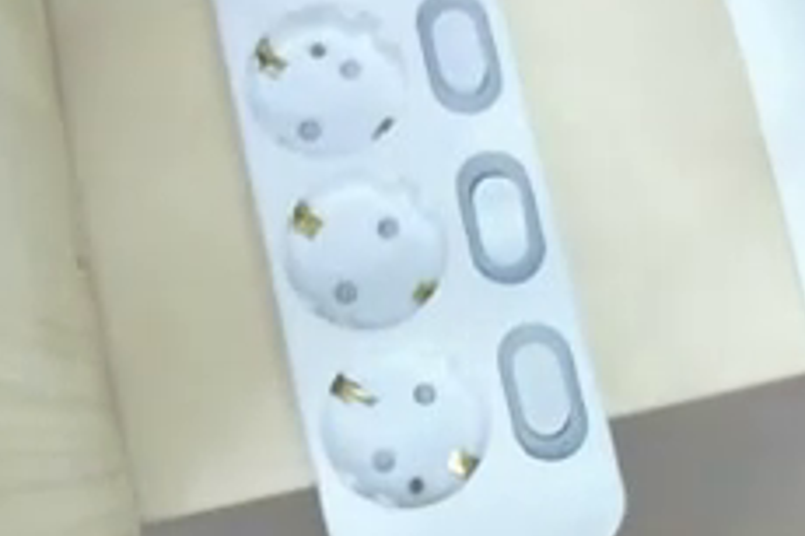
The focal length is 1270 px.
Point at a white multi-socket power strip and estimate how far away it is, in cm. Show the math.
Pixel: (442, 366)
Edge pixels: (272, 264), (547, 195)
Size in pixels = sqrt((547 - 272)^2 + (264 - 195)^2) = 284 px
Actual size: about 6.6 cm
Distance from the camera = focal length * actual size / size in pixels = 1270 * 6.6 / 284 = 29.5 cm
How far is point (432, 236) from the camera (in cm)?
29.4
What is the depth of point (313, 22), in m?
0.297
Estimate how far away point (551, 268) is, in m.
0.296
